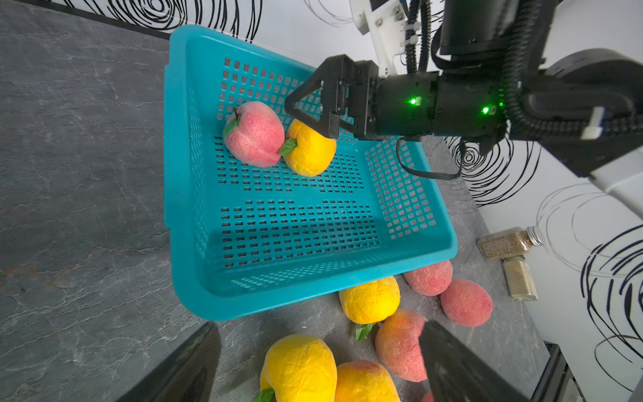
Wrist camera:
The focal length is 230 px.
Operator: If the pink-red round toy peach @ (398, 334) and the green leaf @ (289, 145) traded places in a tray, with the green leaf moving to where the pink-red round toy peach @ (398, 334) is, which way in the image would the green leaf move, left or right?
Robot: right
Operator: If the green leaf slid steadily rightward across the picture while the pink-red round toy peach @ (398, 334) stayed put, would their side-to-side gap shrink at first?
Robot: yes
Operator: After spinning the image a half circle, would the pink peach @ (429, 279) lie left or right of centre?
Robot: left
